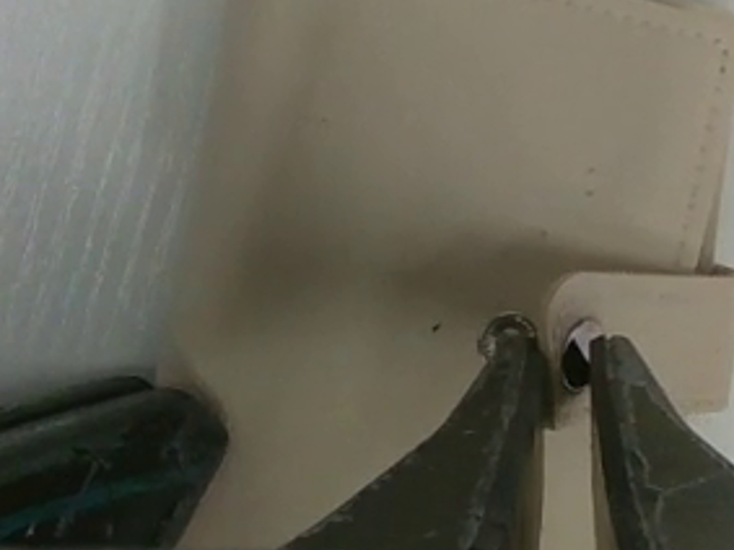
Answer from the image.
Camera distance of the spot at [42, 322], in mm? about 160 millimeters
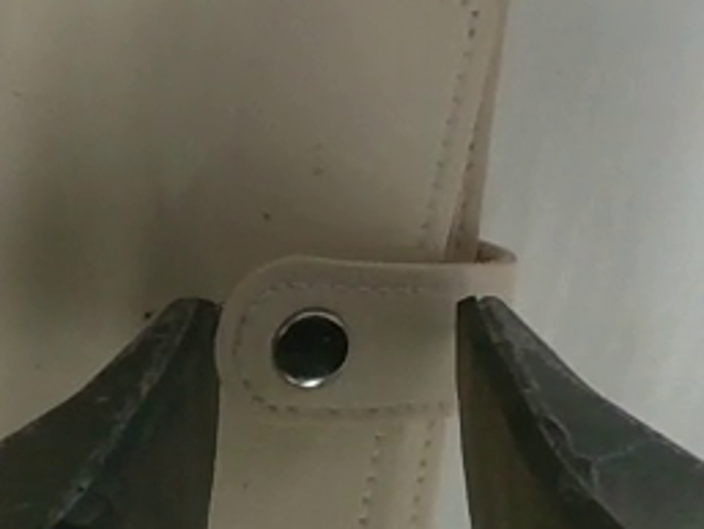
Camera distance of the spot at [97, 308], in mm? about 153 millimeters
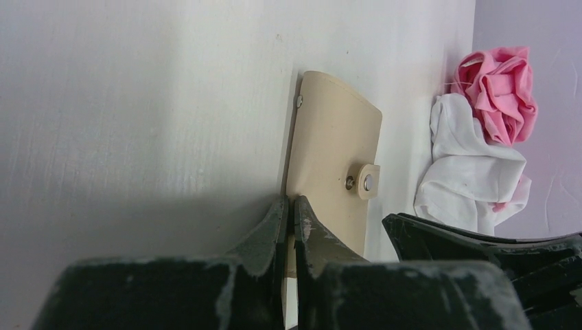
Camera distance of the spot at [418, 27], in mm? about 313 millimeters
